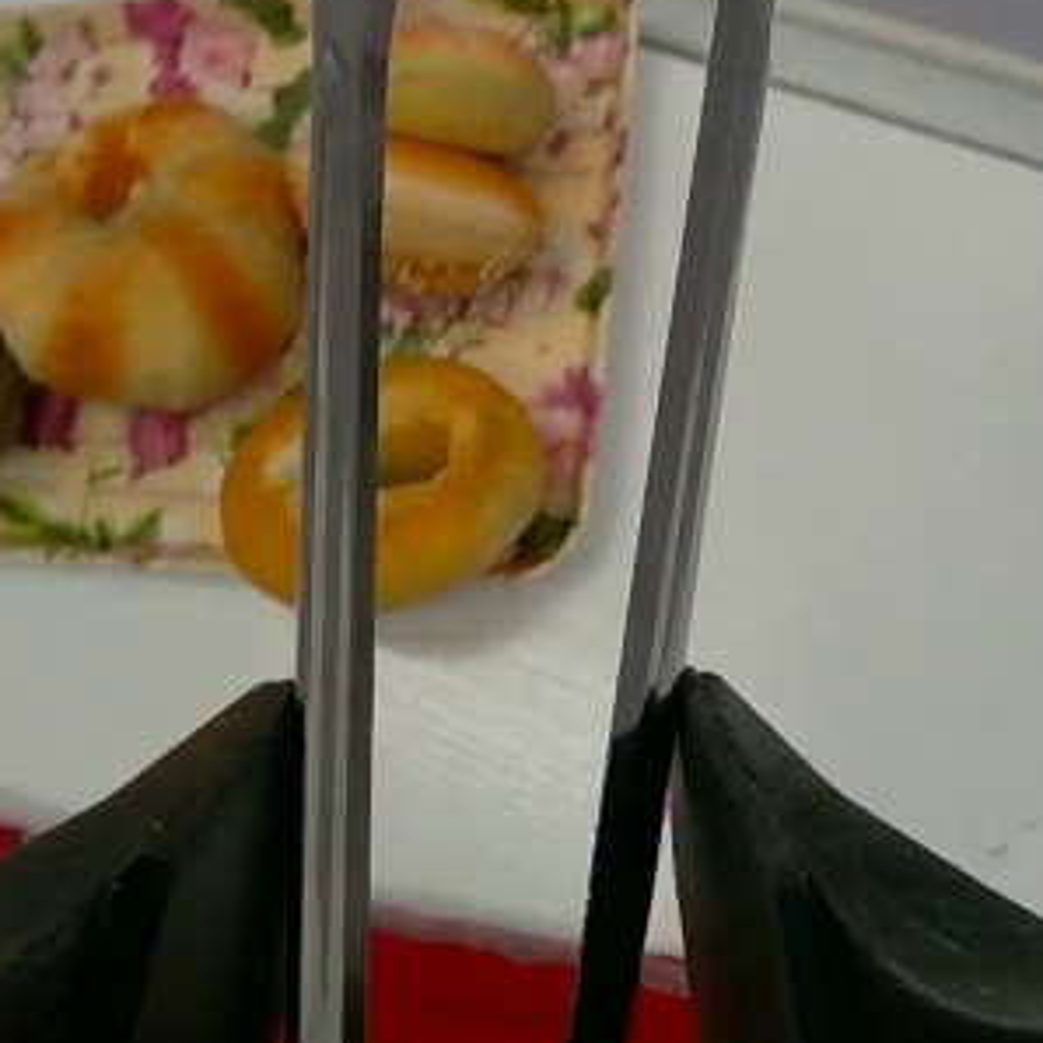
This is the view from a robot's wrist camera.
Prompt: Could you tell me the width of the bread seen at (138, 264) in centimetres? Digits only.
Response: 10.2

Prompt: Please tell me the depth of the bread seen at (138, 264) as seen from the camera. Measure in centimetres. Digits only.
Response: 41.8

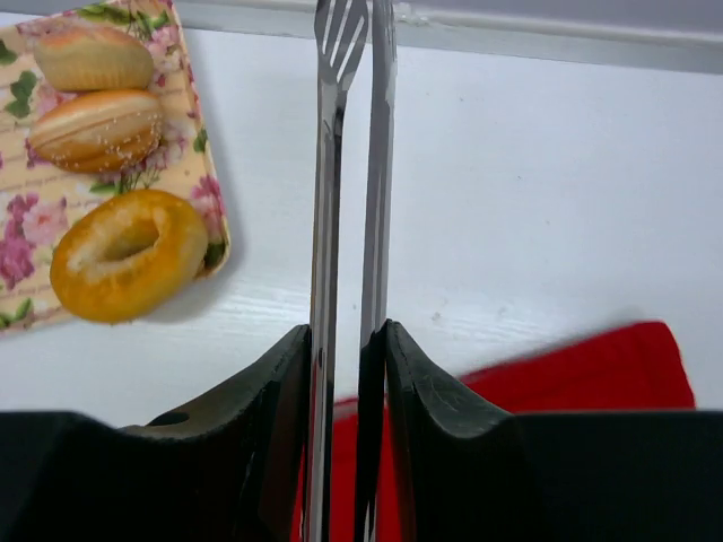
Prompt: Please tell me the depth of the bread seen at (98, 132) as seen from the camera. Measure in centimetres. Digits only.
Response: 26.9

